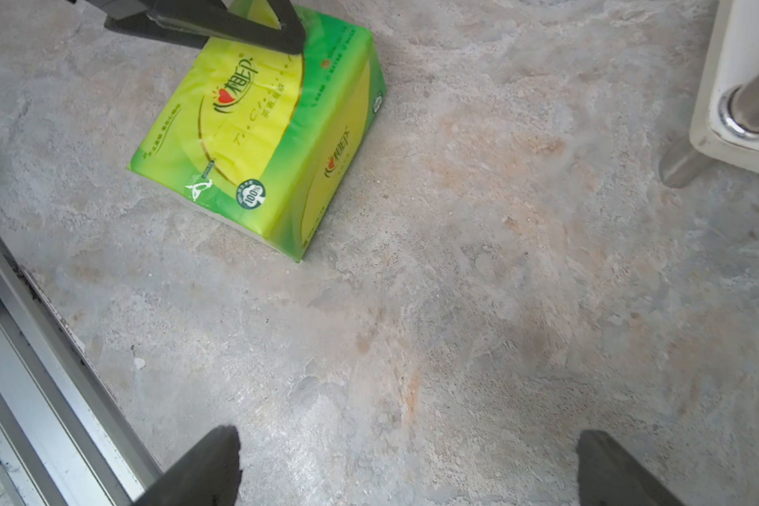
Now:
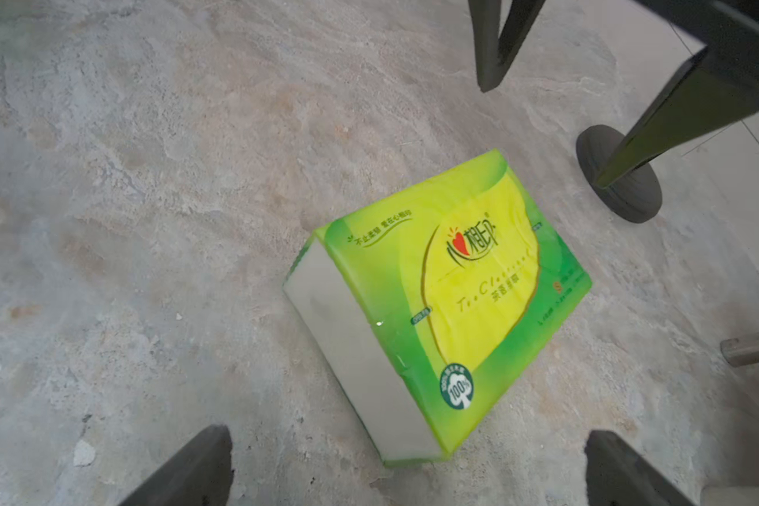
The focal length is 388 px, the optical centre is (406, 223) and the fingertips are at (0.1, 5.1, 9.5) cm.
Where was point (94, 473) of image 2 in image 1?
[149, 368]
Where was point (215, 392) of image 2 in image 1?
[189, 303]
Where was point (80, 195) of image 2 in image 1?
[68, 242]
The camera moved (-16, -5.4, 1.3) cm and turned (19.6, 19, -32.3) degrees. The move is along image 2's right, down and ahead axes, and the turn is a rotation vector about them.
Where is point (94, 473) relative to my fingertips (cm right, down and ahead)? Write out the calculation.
Match in image 1: (149, 368)
Lens distortion: small
Corrected for the turn = (149, 368) rotated by (-19.6, -19, 32.3) degrees = (-298, 315)
Parallax in x = -298 - 94 = -392 px
Pixels from centre = -298 - 406 = -704 px
Depth = (focal length × move right - pixels from centre × move ahead) / parallax = (388 × (-16) - (-704) × 1.3) / (-392) = (-6208 - (-915.2)) / (-392) = -5292.8 / (-392) = 13.5 cm
Right of the camera ≈ -10.9 cm
Down from the camera ≈ 8.1 cm
Offset = (right, down, depth) - fingertips = (-10.9, 8.1, 13.5) - (0.1, 5.1, 9.5) = (-11.0, 3.0, 4.0) cm
Between the fingers? no
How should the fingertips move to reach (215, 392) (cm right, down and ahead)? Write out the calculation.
Match in image 1: (189, 303)
Lens distortion: small
Corrected for the turn = (189, 303) rotated by (-19.6, -19, 32.3) degrees = (-118, 261)
Parallax in x = -118 - 215 = -333 px
Pixels from centre = -118 - 406 = -524 px
Depth = (focal length × move right - pixels from centre × move ahead) / parallax = (388 × (-16) - (-524) × 1.3) / (-333) = (-6208 - (-681.2)) / (-333) = -5526.8 / (-333) = 16.6 cm
Right of the camera ≈ -8.2 cm
Down from the camera ≈ 6.7 cm
Offset = (right, down, depth) - fingertips = (-8.2, 6.7, 16.6) - (0.1, 5.1, 9.5) = (-8.3, 1.6, 7.1) cm
Between the fingers? no
